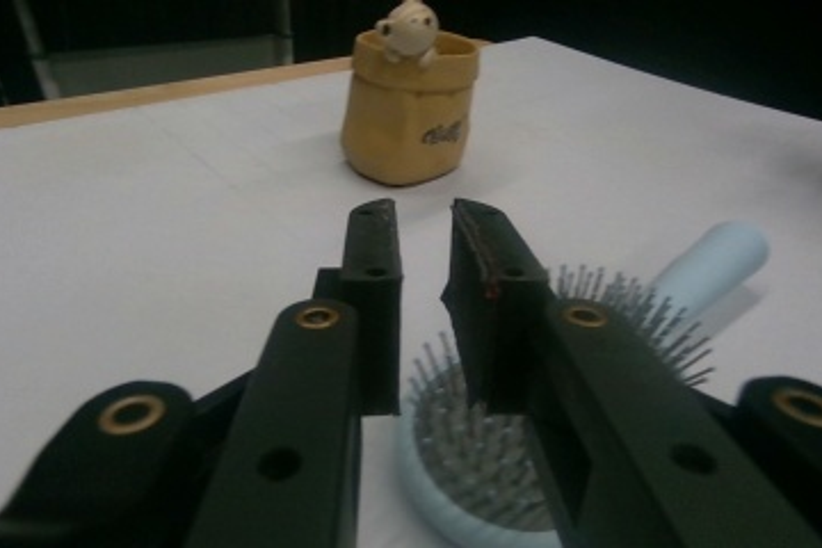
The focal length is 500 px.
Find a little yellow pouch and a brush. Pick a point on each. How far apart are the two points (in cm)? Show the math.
Little yellow pouch: at (409, 103), depth ≈ 28.0 cm
Brush: at (466, 466), depth ≈ 13.4 cm
Gap in the image plane ≈ 14.9 cm
Depth gap = 28.0 - 13.4 = 14.6 cm
Straight-line distance = √(gap in the image plane² + depth gap²) = √(14.9² + 14.6²) = 20.9 cm
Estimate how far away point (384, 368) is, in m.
0.087
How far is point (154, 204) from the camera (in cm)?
27.3
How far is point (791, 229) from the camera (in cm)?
31.6
